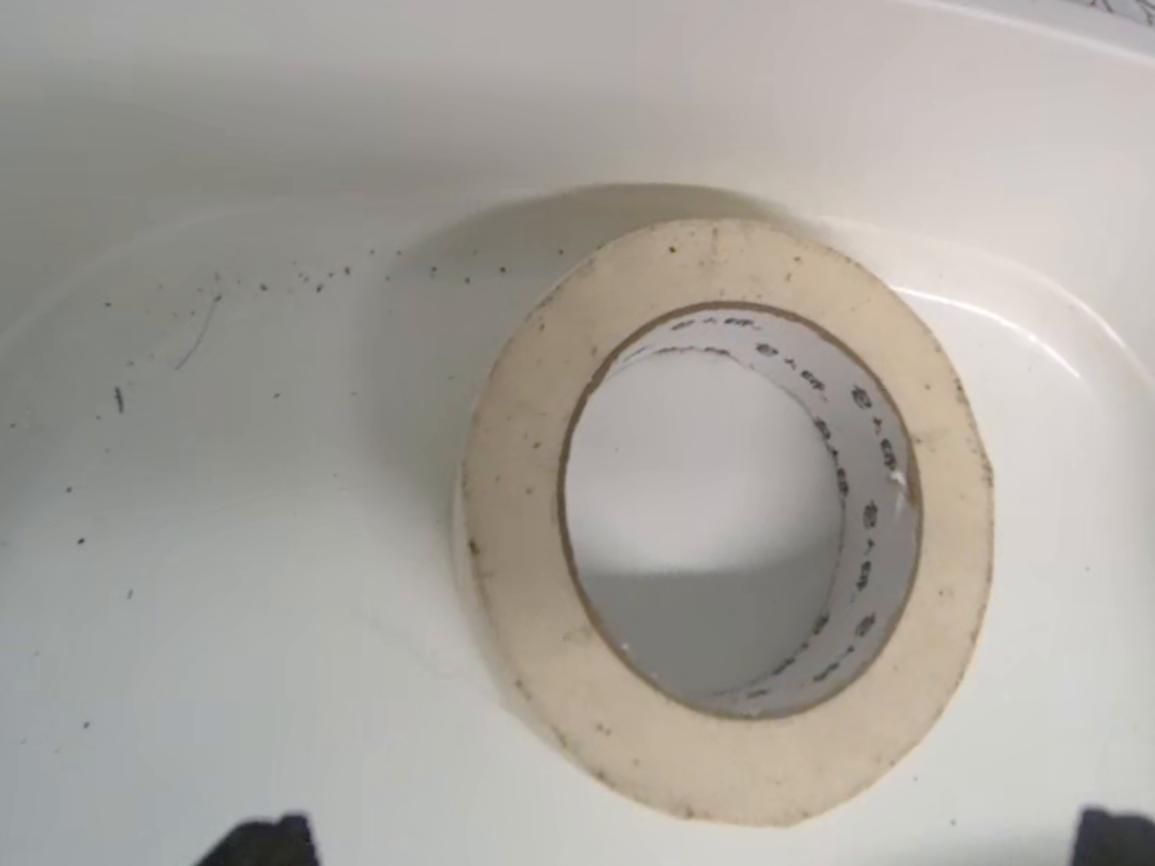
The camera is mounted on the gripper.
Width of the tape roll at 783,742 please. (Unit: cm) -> About 11 centimetres.
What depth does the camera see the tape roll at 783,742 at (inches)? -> It's about 8 inches away.
